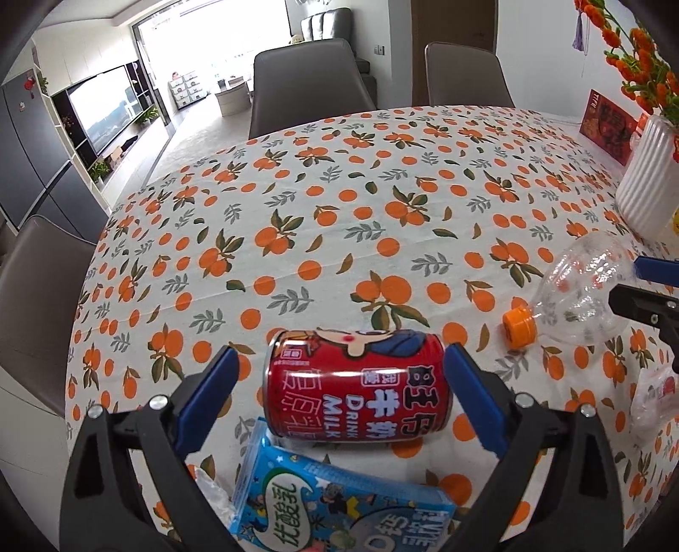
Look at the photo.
Depth comparison between pixel (340,213) and pixel (162,183): which is farther?
=> pixel (162,183)
Find the orange-print tablecloth and give the pixel.
=> (340,212)
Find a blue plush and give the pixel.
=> blue plush not found
